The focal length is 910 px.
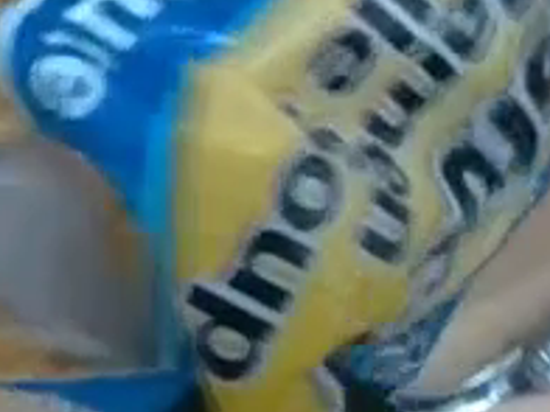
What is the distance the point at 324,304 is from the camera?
0.280 ft

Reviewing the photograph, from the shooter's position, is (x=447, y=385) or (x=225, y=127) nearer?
(x=225, y=127)

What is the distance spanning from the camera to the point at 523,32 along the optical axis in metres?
0.095

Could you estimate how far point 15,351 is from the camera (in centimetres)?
9.1

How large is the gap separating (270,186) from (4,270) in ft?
0.090

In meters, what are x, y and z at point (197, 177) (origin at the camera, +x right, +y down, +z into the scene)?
(-0.007, -0.002, 0.080)

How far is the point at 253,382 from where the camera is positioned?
0.275 ft

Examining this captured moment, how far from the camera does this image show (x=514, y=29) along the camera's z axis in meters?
0.095

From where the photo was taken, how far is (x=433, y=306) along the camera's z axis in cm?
9.8

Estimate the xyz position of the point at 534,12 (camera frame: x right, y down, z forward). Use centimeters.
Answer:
(2.6, -2.0, 9.6)

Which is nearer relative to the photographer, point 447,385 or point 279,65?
point 279,65

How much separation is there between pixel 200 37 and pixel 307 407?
1.41 inches

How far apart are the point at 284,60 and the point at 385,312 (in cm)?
2.7

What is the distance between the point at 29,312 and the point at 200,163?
2.4 cm

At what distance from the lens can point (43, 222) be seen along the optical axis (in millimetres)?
87

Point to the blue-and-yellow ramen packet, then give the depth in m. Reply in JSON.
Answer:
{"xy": [251, 105], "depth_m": 0.081}

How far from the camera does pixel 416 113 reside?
9.0 centimetres

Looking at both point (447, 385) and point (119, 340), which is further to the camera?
point (447, 385)
